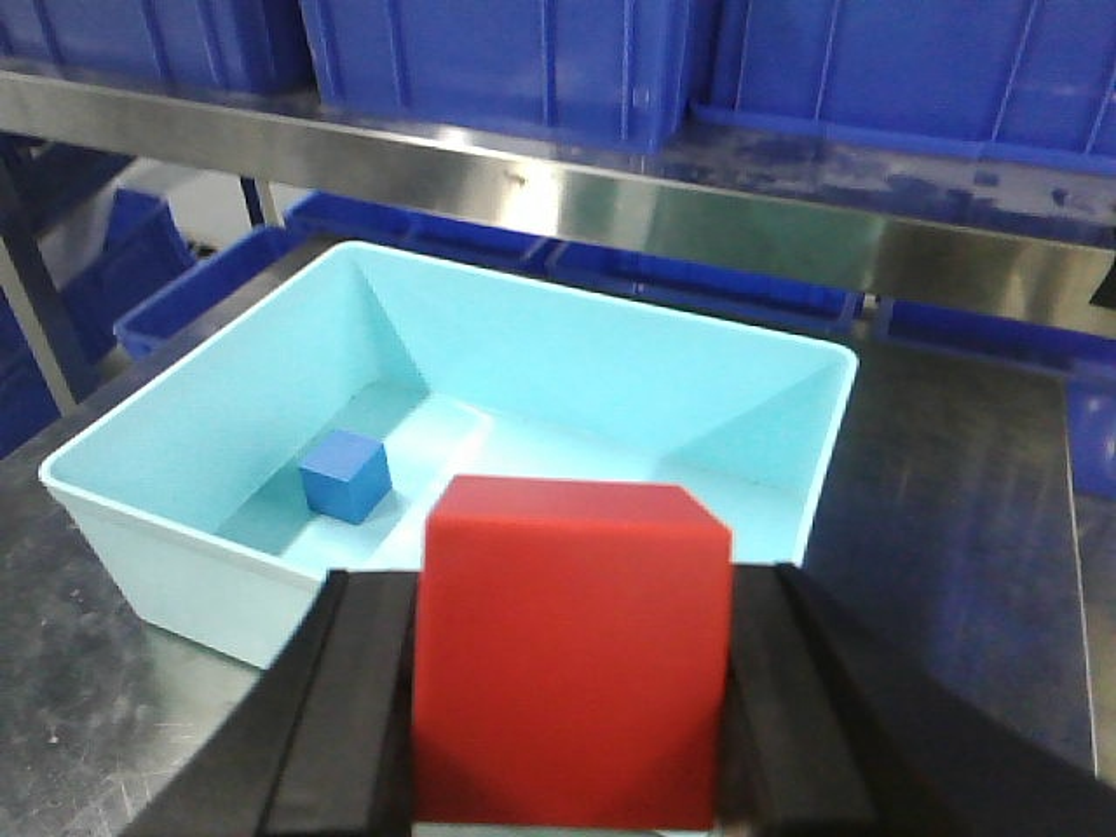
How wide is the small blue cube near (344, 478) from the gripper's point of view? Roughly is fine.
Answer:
6 cm
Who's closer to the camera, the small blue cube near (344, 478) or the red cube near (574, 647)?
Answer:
the red cube
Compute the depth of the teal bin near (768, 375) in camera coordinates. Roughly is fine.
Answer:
47 cm
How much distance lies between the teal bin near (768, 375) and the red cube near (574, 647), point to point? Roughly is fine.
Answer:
39 cm
